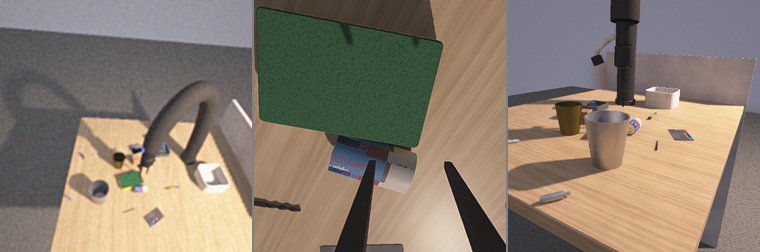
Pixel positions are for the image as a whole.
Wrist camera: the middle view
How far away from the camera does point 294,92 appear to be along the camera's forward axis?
0.534 ft

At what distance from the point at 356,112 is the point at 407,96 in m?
0.036

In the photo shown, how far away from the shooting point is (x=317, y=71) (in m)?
0.156

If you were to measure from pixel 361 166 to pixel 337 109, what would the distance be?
4.4cm

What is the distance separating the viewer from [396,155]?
178 millimetres

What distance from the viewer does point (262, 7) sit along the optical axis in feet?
0.475

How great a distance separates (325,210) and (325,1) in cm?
17.8

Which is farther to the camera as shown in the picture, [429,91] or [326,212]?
[326,212]

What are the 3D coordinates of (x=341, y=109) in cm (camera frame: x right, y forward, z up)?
(-2.6, 16.6, 1.1)

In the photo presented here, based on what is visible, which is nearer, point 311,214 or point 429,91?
point 429,91

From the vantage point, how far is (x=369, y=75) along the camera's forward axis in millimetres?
155

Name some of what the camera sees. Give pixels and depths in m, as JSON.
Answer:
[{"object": "sponge", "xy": [344, 77], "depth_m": 0.157}, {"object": "battery", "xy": [386, 156], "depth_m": 0.176}]

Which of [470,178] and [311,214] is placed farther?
[311,214]

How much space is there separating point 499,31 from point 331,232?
228 millimetres

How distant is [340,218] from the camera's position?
0.235 m

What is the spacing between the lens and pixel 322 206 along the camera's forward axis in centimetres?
23.1

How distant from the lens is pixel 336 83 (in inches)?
6.24

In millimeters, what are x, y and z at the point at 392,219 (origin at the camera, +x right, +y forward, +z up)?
(12, 232, -90)
